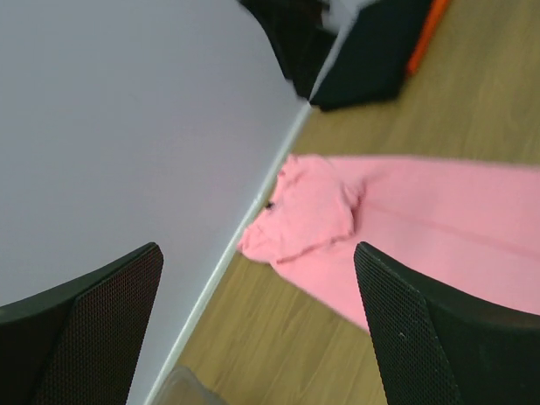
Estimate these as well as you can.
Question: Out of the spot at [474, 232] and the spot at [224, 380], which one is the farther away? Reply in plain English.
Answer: Seen from the camera, of the spot at [474, 232] and the spot at [224, 380] the further one is the spot at [224, 380].

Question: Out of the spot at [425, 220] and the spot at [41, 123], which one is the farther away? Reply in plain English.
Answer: Seen from the camera, of the spot at [425, 220] and the spot at [41, 123] the further one is the spot at [41, 123].

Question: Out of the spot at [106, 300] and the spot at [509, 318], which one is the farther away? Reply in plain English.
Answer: Seen from the camera, of the spot at [106, 300] and the spot at [509, 318] the further one is the spot at [106, 300].

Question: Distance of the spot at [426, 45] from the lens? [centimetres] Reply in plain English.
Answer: Relative to the camera, the spot at [426, 45] sits at a depth of 62.8 cm.

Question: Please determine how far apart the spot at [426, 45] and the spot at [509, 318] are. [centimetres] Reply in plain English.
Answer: The Euclidean distance from the spot at [426, 45] to the spot at [509, 318] measures 68.8 cm.

